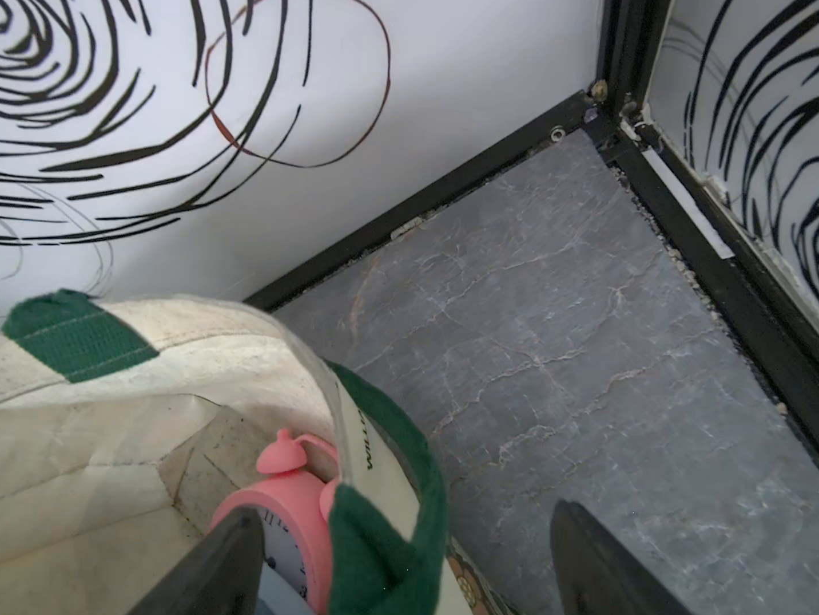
Considering only the image, should the alarm clock located at (289, 497) be slid left or right to align with the gripper?
right

Is the gripper located left or right of the bag located at (60, 450) in the camera view?
right

